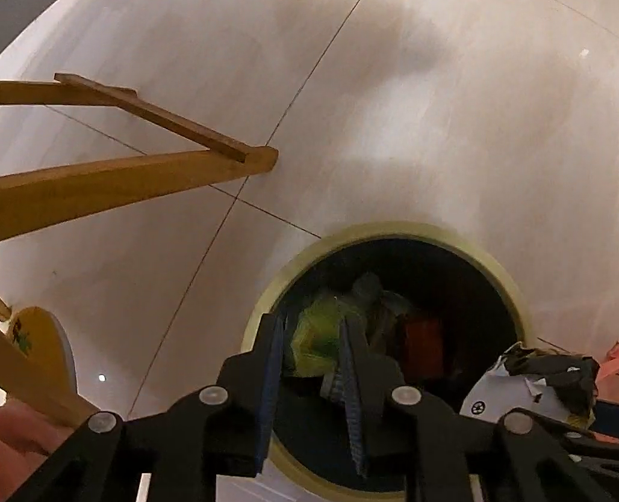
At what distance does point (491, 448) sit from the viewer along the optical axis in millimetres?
65

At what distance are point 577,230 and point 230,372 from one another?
665 millimetres

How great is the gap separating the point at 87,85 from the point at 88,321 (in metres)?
0.411

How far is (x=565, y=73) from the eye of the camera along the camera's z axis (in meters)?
0.593

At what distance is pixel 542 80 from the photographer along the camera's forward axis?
0.593 metres

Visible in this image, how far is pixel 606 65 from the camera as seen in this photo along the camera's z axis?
0.589 metres

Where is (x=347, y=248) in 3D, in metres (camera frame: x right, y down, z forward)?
(0.033, -0.002, 0.322)

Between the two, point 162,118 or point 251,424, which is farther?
point 162,118

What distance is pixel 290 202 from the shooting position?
58.6 cm

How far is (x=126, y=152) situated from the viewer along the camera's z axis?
648 millimetres

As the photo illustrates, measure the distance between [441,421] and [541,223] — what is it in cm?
60.2

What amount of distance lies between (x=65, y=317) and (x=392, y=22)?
2.848 feet

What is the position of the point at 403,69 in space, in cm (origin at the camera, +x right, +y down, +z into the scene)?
(17.4, -33.6, 61.8)

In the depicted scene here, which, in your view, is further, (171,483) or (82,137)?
(82,137)

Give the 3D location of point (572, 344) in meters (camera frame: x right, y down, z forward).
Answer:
(0.440, 0.165, 0.499)

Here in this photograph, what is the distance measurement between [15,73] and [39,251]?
2.056ft

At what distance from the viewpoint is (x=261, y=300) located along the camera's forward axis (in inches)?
11.79

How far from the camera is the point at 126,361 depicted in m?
0.561

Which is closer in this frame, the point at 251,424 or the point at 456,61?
the point at 251,424

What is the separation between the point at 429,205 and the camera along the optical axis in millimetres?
565

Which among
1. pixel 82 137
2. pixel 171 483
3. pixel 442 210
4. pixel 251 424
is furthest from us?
pixel 82 137

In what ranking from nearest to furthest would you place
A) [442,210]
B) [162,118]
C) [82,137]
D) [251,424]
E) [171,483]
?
[171,483] < [251,424] < [162,118] < [442,210] < [82,137]

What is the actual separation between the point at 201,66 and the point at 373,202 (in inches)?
17.43
